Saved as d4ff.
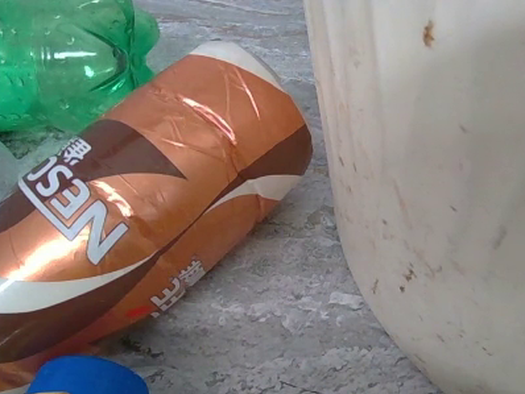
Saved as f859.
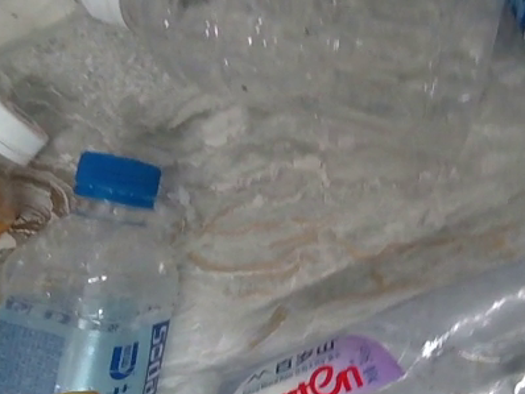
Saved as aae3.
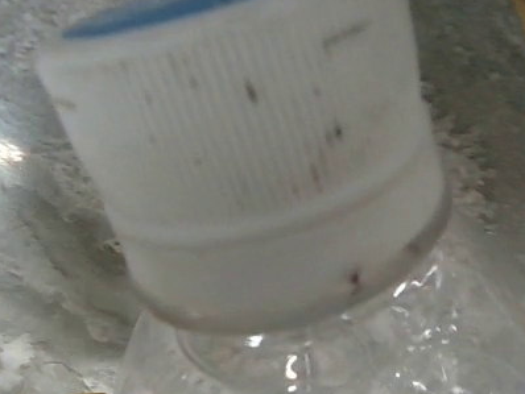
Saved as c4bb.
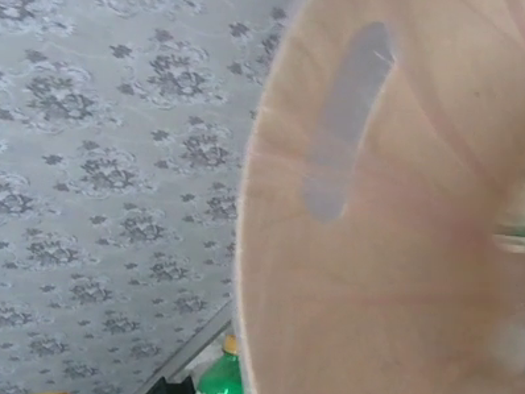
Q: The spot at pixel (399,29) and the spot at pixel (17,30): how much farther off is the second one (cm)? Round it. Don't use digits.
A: fifteen centimetres
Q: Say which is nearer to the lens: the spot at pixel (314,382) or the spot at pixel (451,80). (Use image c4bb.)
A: the spot at pixel (314,382)
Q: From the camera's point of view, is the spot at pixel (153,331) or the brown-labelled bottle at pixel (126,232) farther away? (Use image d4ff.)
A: the spot at pixel (153,331)
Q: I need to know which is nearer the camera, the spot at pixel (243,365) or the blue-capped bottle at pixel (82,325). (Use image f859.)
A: the blue-capped bottle at pixel (82,325)
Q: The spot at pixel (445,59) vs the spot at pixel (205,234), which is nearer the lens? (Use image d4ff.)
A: the spot at pixel (445,59)
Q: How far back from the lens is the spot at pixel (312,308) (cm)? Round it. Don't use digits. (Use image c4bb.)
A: twenty centimetres
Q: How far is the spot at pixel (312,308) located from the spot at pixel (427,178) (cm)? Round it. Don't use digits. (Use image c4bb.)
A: ten centimetres
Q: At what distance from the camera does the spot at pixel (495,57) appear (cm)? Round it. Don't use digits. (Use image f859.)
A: twenty-one centimetres
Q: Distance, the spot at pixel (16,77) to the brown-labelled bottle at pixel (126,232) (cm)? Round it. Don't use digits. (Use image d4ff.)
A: eleven centimetres
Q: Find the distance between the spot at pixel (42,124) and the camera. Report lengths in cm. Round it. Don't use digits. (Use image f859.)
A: twenty-seven centimetres
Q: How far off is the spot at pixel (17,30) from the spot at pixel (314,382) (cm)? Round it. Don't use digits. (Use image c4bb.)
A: thirty-one centimetres
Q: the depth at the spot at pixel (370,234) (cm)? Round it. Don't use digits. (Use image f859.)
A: twenty-two centimetres
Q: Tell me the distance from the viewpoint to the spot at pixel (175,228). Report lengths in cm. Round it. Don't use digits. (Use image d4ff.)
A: fifteen centimetres
